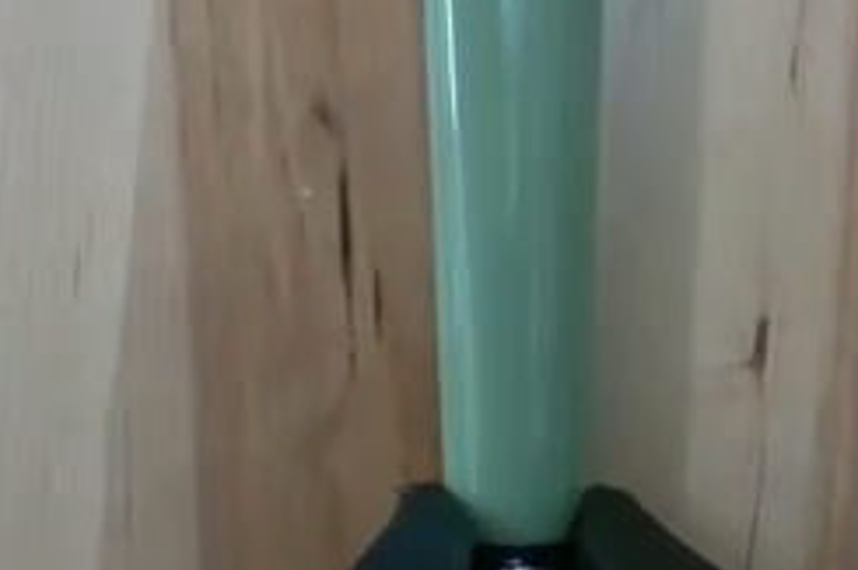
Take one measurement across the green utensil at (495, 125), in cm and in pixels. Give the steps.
Physical size ≈ 1.4 cm
Endpoints: (429, 125), (597, 125)
Size in the image = 597 - 429 = 168 px
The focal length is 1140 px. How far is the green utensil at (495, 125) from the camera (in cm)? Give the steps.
Distance from the camera = focal length · physical size / size in the image = 1140 · 1.4 / 168 = 9.5 cm
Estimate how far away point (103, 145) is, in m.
0.105
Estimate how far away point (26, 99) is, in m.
0.105
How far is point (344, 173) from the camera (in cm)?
10.5
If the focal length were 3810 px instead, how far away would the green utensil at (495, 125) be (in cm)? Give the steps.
Distance from the camera = focal length · physical size / size in the image = 3810 · 1.4 / 168 = 31.8 cm
